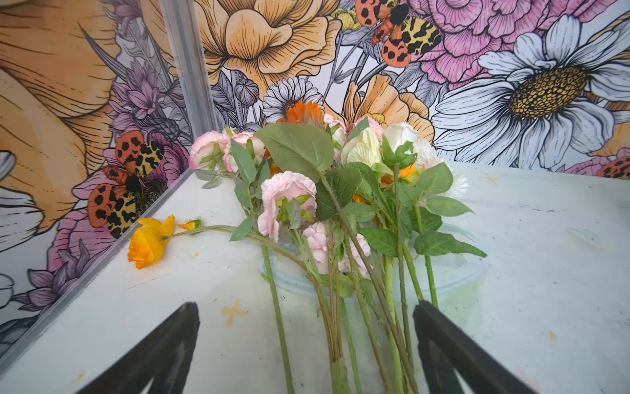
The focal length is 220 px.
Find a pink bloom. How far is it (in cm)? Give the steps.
Position in the image: (202, 148)
Opposite edges: (189, 160), (225, 133)
Size in pixels = √((225 − 189)² + (160 − 133)²) = 45 px
True size ≈ 6.7 cm
Distance from the camera = focal length × true size / size in pixels = 220 × 6.7 / 45 = 32.8 cm
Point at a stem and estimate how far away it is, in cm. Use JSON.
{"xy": [265, 251], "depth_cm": 23.8}
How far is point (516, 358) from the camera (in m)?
0.188
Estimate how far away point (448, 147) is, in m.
0.460
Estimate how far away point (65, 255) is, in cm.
25.4
